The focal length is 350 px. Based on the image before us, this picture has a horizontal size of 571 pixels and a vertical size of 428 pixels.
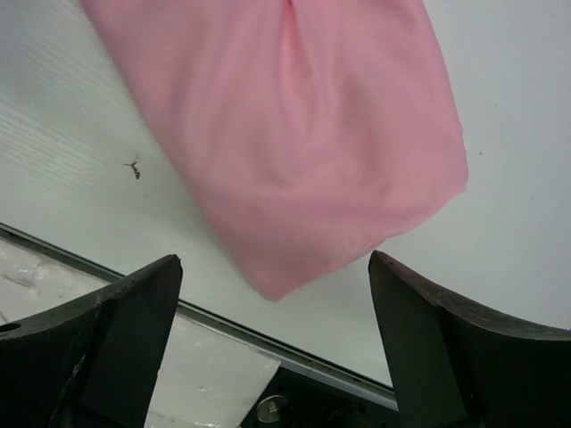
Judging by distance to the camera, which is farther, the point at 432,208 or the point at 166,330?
the point at 432,208

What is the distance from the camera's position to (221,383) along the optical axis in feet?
0.983

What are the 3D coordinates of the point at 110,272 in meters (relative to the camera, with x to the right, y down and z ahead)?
(-0.126, 0.040, 0.249)

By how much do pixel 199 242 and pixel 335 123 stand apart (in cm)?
13.5

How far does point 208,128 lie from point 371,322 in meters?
0.229

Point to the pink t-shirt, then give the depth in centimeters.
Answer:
[294,134], 26.0 centimeters

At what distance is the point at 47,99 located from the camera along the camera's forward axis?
8.23 inches

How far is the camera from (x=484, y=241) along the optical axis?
0.350m

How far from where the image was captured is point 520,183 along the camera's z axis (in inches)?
13.49

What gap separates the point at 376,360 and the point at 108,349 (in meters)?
0.314

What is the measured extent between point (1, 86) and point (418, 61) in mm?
281

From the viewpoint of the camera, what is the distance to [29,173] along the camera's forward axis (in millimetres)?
217

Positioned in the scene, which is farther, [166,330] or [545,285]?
[545,285]

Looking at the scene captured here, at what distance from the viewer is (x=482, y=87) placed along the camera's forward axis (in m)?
0.298

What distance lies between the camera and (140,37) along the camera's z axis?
0.703 feet

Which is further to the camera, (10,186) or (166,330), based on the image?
(10,186)

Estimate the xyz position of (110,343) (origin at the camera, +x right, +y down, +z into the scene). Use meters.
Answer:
(-0.046, 0.033, 0.091)

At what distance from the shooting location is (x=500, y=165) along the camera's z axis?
0.329 meters
